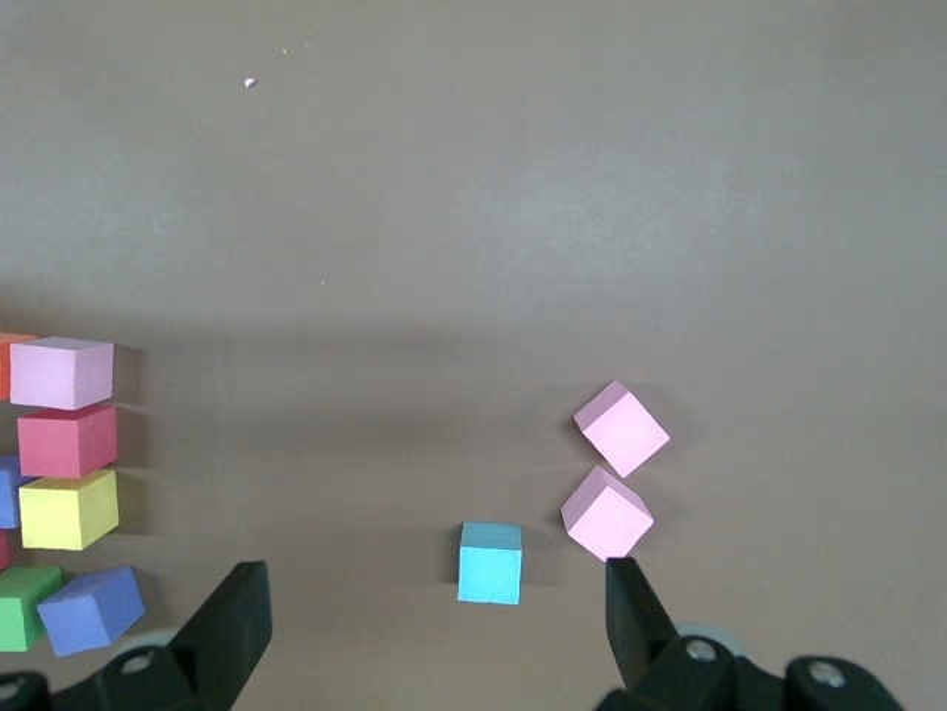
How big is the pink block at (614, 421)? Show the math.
Real span ≈ 7.6 cm
Endpoints: (594, 398), (647, 458)
Apparent span = √((647 − 594)² + (458 − 398)²) = 80 px
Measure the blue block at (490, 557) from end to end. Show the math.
Real span ≈ 7.8 cm
Endpoints: (489, 601), (492, 523)
Apparent span = √((492 − 489)² + (601 − 523)²) = 78 px
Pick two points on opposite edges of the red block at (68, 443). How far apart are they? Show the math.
Real span ≈ 6.5 cm
Endpoints: (66, 411), (71, 477)
Apparent span = √((71 − 66)² + (477 − 411)²) = 66 px
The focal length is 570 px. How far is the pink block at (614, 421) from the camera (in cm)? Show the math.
Depth = focal length × real span ÷ apparent span = 570 × 7.6 ÷ 80 = 54.1 cm
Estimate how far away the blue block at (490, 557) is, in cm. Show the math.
Depth = focal length × real span ÷ apparent span = 570 × 7.8 ÷ 78 = 57.0 cm
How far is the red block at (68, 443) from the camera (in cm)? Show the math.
Depth = focal length × real span ÷ apparent span = 570 × 6.5 ÷ 66 = 56.1 cm
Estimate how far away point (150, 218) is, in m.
0.58
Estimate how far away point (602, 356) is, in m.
0.59
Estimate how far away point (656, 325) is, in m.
0.58
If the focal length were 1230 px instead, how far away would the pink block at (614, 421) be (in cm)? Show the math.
Depth = focal length × real span ÷ apparent span = 1230 × 7.6 ÷ 80 = 116.8 cm
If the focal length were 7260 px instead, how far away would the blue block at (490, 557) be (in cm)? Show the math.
Depth = focal length × real span ÷ apparent span = 7260 × 7.8 ÷ 78 = 726.0 cm
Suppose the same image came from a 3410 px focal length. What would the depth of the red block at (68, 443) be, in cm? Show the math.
Depth = focal length × real span ÷ apparent span = 3410 × 6.5 ÷ 66 = 335.8 cm
